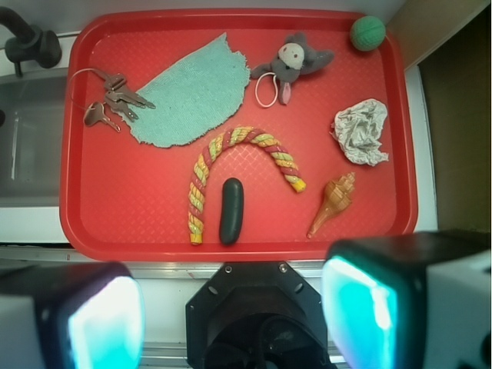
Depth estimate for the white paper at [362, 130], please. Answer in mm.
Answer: Estimated at 295 mm.
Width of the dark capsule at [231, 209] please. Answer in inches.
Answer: 1 in
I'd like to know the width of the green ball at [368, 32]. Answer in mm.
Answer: Something like 44 mm.
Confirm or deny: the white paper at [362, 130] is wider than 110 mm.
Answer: no
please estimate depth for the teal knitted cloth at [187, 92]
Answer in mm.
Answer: Roughly 311 mm from the viewpoint.
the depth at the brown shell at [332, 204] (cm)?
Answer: Roughly 28 cm.
